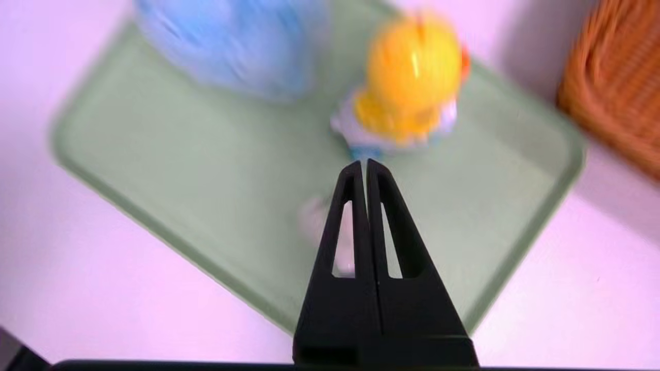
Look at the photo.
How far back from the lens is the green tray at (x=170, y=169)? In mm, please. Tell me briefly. 281 mm.
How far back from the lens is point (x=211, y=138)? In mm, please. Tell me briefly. 281 mm.
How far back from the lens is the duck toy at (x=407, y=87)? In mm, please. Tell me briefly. 159 mm.
